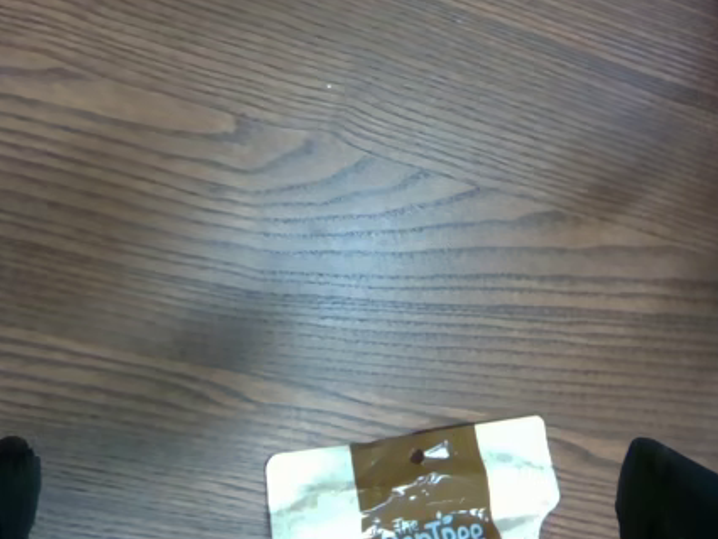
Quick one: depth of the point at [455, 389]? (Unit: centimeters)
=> 29.8 centimeters, roughly.
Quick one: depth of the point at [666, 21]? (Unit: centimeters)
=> 33.4 centimeters, roughly.
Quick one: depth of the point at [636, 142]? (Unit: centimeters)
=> 32.9 centimeters, roughly.
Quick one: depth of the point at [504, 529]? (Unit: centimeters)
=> 29.5 centimeters, roughly.
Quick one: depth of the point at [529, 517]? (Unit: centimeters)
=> 30.3 centimeters, roughly.
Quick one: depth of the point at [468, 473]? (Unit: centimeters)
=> 28.5 centimeters, roughly.
